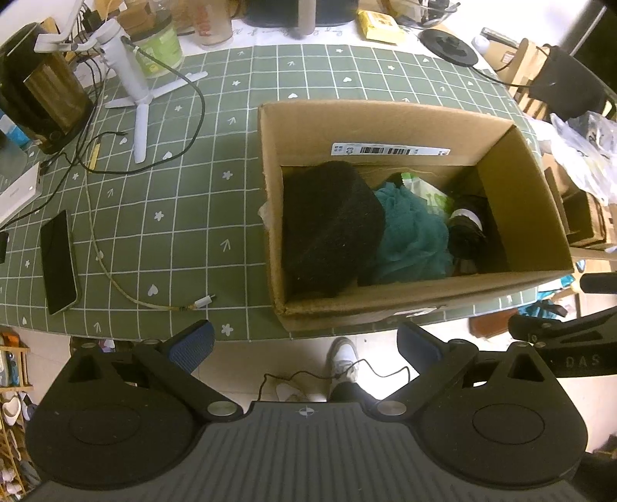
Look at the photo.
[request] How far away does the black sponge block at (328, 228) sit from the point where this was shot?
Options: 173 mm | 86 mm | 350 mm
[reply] 173 mm
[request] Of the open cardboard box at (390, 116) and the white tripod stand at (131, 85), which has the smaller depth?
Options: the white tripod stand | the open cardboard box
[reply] the open cardboard box
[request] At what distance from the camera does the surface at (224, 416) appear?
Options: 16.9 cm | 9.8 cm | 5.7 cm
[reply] 5.7 cm
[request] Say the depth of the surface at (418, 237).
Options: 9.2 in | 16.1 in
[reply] 9.2 in
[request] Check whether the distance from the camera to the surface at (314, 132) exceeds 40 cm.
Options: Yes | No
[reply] No
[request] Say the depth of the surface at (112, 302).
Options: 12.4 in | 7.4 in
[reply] 12.4 in
